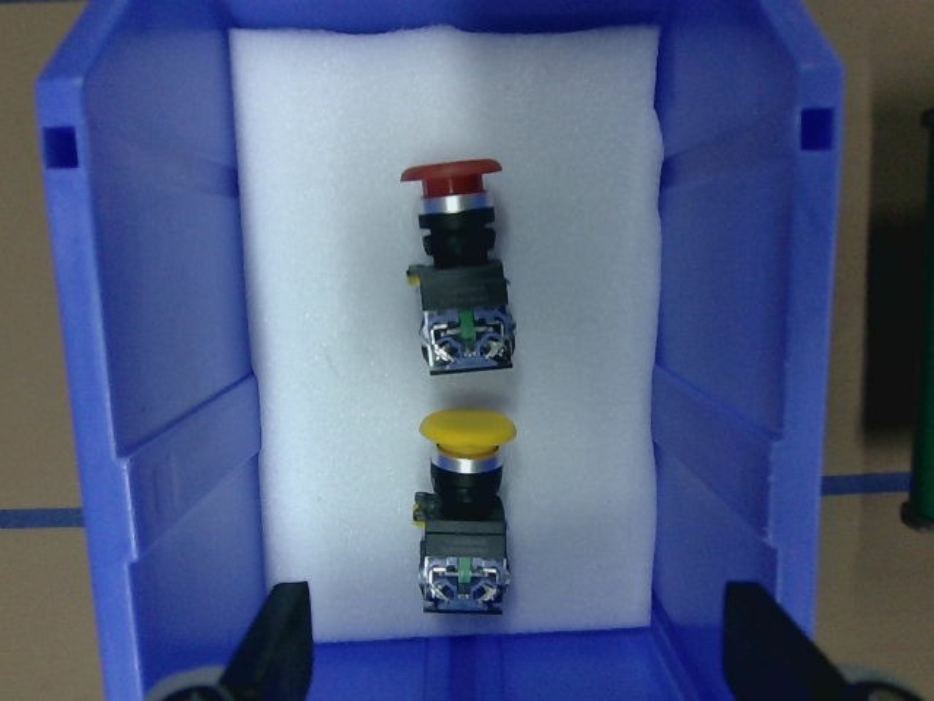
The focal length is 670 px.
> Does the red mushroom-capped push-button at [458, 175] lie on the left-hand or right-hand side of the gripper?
left
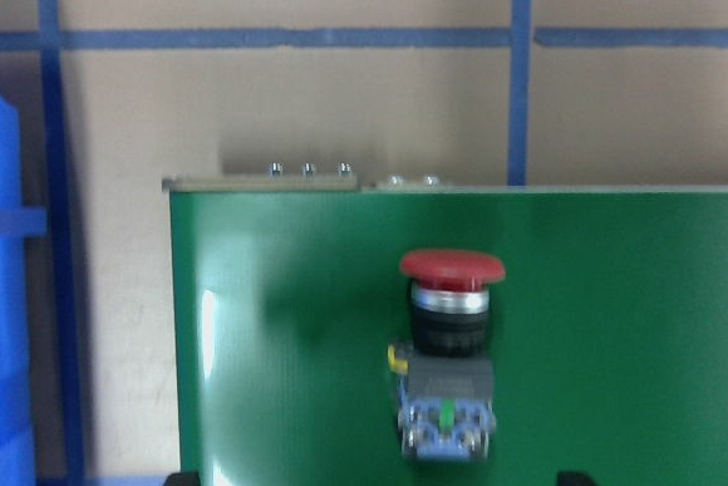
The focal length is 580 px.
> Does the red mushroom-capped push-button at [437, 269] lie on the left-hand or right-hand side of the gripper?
right
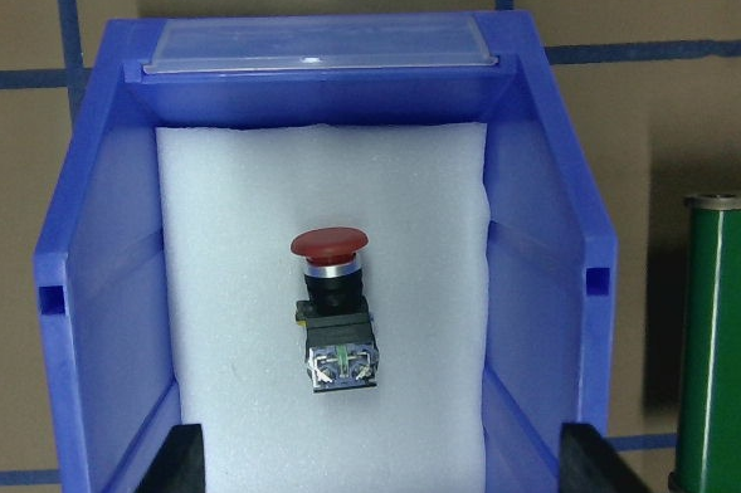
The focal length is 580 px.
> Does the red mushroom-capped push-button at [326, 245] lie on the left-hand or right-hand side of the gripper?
left
